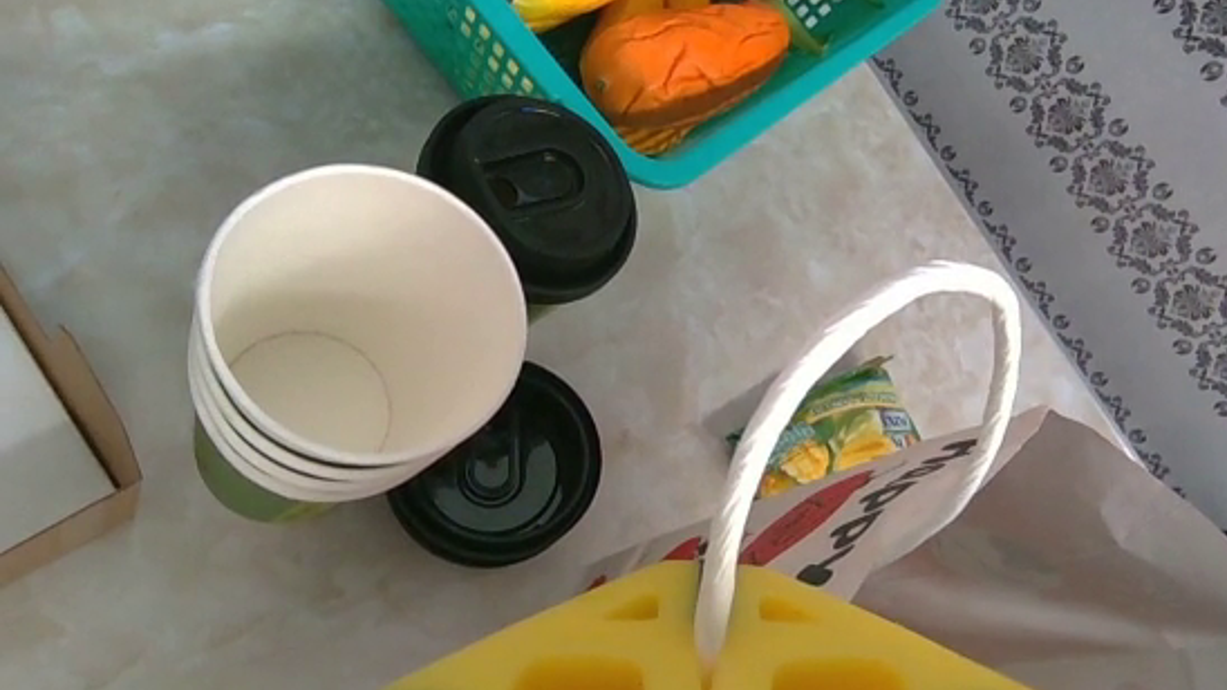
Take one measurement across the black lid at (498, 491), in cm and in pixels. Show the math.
Real size ≈ 8.8 cm
Edge pixels: (434, 553), (585, 409)
Apparent size = √((585 − 434)² + (553 − 409)²) = 209 px
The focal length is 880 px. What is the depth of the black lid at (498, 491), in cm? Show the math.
Depth = focal length × real size / apparent size = 880 × 8.8 / 209 = 37.1 cm
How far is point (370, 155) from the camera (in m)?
0.438
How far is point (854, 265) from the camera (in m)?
0.601
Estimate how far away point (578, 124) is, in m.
0.357
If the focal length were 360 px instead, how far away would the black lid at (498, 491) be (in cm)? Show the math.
Depth = focal length × real size / apparent size = 360 × 8.8 / 209 = 15.2 cm
